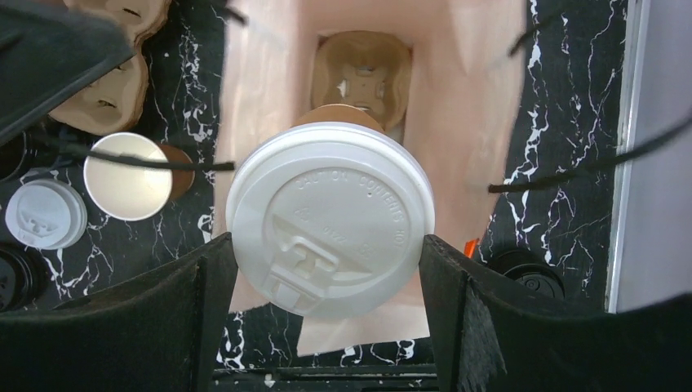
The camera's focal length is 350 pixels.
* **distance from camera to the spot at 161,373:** 83 millimeters.
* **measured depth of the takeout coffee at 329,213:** 136 millimeters.
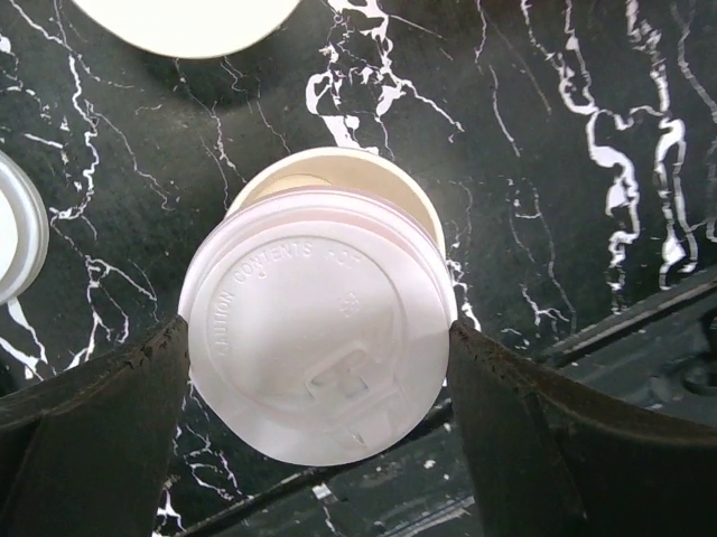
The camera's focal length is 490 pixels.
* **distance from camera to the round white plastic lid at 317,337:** 140 millimeters.
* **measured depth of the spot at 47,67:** 217 millimeters.
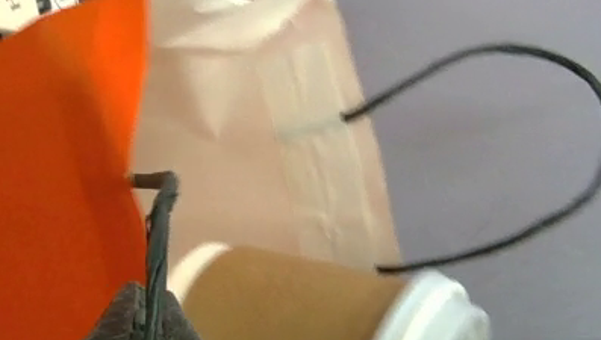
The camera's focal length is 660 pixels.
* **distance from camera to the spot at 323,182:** 323 millimeters.
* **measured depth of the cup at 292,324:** 211 millimeters.
